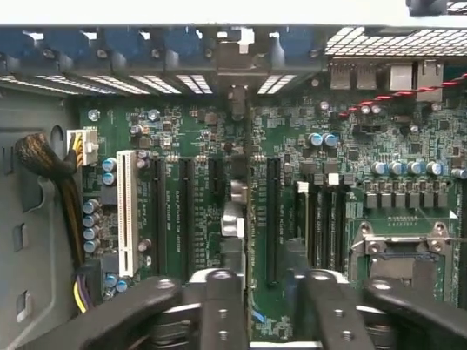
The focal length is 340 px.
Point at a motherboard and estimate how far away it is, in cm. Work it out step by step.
Location: (361, 182)
Edges: (85, 230), (462, 189)
Span in pixels = √((462 − 85)² + (230 − 189)²) = 379 px
True span ≈ 27.1 cm
Depth = focal length × true span ÷ span in pixels = 340 × 27.1 ÷ 379 = 24.3 cm
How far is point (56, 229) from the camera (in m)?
0.22
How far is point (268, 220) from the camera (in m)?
0.24
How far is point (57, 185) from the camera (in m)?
0.22
